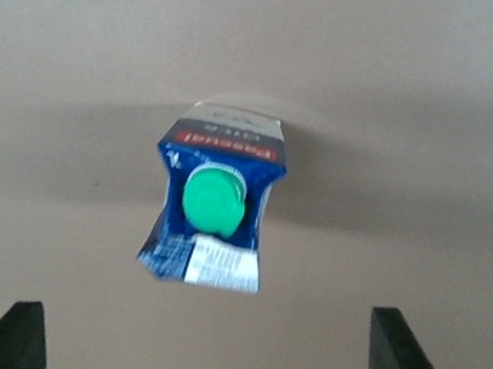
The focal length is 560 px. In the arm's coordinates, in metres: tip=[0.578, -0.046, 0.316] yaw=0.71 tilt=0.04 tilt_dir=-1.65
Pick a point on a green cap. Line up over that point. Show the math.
Green cap: pixel (215, 192)
Spot straight below the gripper: (229, 221)
Offset right in the picture ≈ -0.007 m
Offset up in the picture ≈ 0.014 m
Picture right, in the arm's axes = (cos(yaw), sin(yaw)) = (cos(0.71), sin(0.71)) = (0.758, 0.652)
Picture up, in the arm's axes = (-sin(yaw), cos(yaw)) = (-0.652, 0.758)
Move = offset right * picture right + offset up * picture up = -0.007 * (0.758, 0.652) + 0.014 * (-0.652, 0.758) = (-0.014, 0.006) m
Target = tip + move = (0.578, -0.046) + (-0.014, 0.006) = (0.564, -0.040) m
Length of the move = sqrt((-0.014)^2 + 0.006^2) = 0.015 m
Lined up before moving (within 0.02 m)? 0.015 < 0.02, so yes
